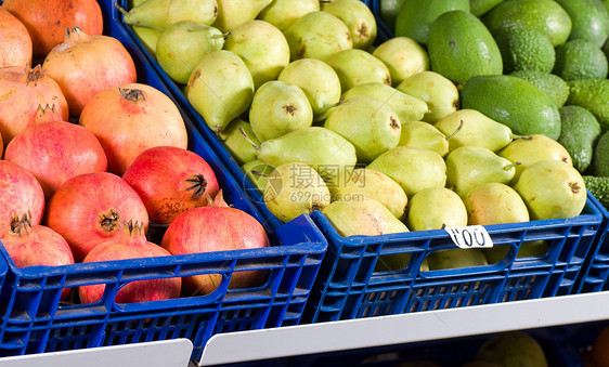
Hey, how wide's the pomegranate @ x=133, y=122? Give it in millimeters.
99 mm.
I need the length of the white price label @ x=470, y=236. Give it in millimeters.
41 mm.
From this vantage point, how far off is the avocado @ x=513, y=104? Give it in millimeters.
1013 mm.
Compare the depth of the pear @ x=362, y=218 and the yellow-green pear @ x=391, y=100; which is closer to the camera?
The pear.
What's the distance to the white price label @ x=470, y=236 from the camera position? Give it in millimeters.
800 mm.
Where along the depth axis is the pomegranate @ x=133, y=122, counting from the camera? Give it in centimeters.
89.4 cm.
